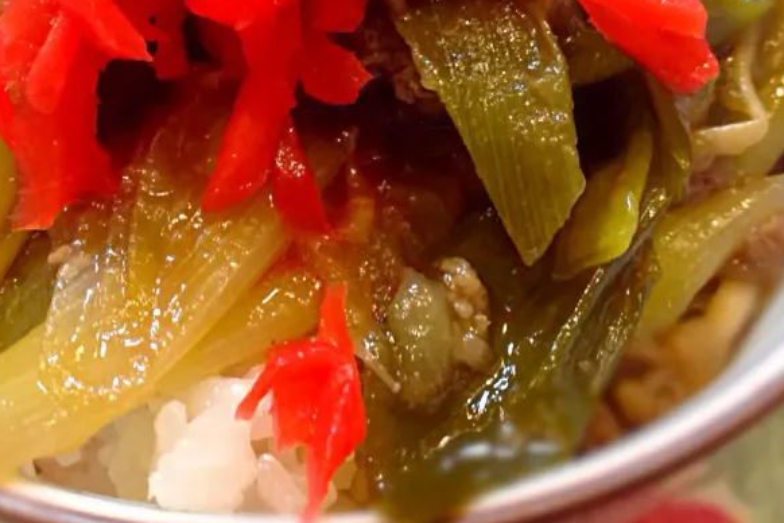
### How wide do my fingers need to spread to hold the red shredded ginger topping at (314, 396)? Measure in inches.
About 0.4 inches.

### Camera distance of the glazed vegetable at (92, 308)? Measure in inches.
About 6.2 inches.

